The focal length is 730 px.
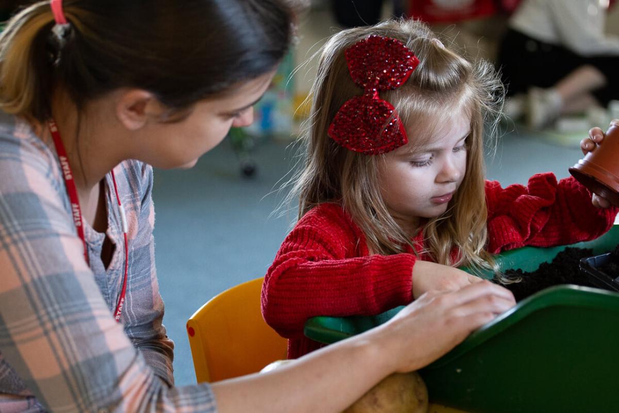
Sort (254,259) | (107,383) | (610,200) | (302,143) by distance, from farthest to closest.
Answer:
(254,259) → (302,143) → (610,200) → (107,383)

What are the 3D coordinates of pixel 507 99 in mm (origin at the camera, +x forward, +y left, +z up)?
(3453, -937, 507)

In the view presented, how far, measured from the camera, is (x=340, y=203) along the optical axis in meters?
1.01

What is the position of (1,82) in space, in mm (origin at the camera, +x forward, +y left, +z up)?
(725, 306, 123)

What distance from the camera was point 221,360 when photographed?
1.05 meters

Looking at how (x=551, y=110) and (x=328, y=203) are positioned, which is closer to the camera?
(x=328, y=203)

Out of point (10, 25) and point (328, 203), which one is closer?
point (10, 25)

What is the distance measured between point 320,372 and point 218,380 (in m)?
0.45

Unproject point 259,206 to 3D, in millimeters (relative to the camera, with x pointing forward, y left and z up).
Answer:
(2779, 190, -1)

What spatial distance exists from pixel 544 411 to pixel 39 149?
1.73 ft

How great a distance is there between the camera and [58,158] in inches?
29.0

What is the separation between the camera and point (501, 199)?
44.0 inches

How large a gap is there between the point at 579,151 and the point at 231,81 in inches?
110

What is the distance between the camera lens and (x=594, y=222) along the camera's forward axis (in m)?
1.06

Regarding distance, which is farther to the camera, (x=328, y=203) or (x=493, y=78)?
(x=493, y=78)

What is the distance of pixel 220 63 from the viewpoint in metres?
0.67

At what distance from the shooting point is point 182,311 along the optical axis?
203 centimetres

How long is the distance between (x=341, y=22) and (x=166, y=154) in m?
2.80

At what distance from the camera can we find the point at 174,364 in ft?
5.85

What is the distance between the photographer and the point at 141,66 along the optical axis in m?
0.67

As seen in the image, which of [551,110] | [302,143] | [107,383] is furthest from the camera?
[551,110]

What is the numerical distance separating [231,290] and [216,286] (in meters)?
1.11

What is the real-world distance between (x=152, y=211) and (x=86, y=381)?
0.41 metres
